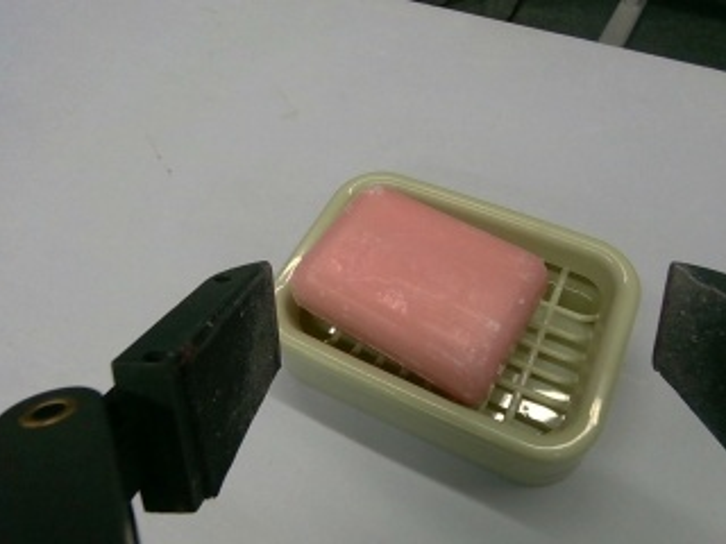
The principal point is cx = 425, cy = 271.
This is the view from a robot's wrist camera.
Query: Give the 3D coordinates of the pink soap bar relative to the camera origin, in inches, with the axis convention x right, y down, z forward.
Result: (-0.1, 0.1, 6.4)
